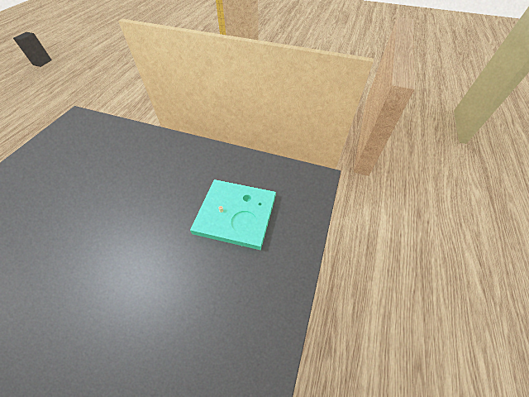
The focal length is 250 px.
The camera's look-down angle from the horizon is 54°.
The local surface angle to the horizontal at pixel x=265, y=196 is 0°.
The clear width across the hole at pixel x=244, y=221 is 0.05 metres.
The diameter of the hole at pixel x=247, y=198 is 0.02 metres.
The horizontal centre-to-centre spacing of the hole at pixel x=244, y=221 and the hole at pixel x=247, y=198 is 0.06 metres.
